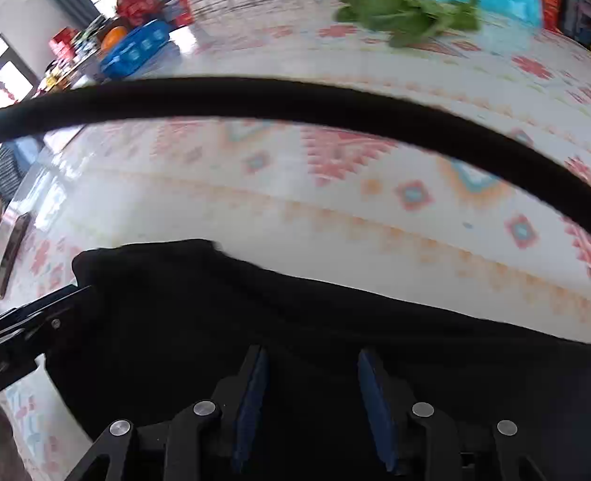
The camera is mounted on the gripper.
How far apart are point (x=420, y=348) and point (x=253, y=38) in real space, point to point?
[A] 0.439 m
[B] 0.863 m
[C] 0.224 m
[D] 1.694 m
[A] 0.439 m
Is point (x=324, y=225) further back in the scene than point (x=295, y=142)?
[A] Yes
[B] No
[B] No
Estimate how far point (x=472, y=271) lies from point (x=295, y=142) in the physical scene.
[A] 0.074 m
[B] 0.148 m
[B] 0.148 m
Estimate the camera's range to point (x=472, y=271).
[A] 0.129 m
[B] 0.045 m
[C] 0.063 m
[D] 0.090 m
[A] 0.129 m
Could you work out the distance between point (x=324, y=225) and point (x=494, y=363)?
[A] 0.219 m
[B] 0.117 m
[B] 0.117 m
Please tell me the depth of point (x=253, y=38) as seen from the camera.
[A] 0.075 m
[B] 0.125 m
[C] 0.352 m
[D] 0.210 m
[C] 0.352 m
